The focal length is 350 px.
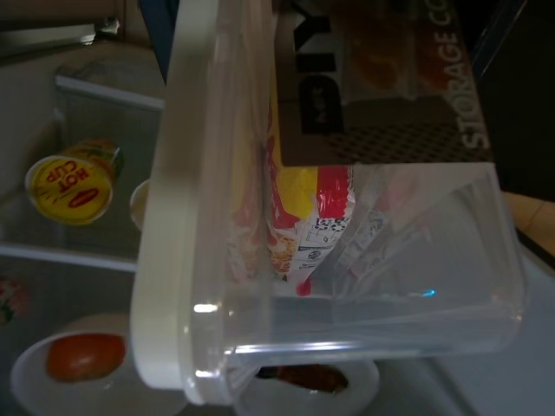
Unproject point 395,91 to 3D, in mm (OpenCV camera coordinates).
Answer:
(24, -25, 71)

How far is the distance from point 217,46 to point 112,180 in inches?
14.05

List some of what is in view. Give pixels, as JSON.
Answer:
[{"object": "container", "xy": [329, 217]}]

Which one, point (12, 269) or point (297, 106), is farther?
point (12, 269)

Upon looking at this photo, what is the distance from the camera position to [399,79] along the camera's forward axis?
71 mm

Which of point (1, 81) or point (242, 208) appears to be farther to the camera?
point (1, 81)

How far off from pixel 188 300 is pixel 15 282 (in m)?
0.310

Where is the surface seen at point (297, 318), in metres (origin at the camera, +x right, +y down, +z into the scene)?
(0.006, 0.031, 0.102)

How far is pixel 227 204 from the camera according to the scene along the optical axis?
0.201 ft

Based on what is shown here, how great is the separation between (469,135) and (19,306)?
1.120 feet

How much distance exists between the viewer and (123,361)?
0.982ft

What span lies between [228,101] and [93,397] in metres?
0.325

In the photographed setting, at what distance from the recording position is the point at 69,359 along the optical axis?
27.2cm

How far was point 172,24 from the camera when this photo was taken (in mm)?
82

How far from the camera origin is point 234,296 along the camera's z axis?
2.49 inches

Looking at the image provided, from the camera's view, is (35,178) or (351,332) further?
(35,178)

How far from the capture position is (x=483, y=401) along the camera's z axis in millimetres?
288

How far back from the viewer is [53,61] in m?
0.395
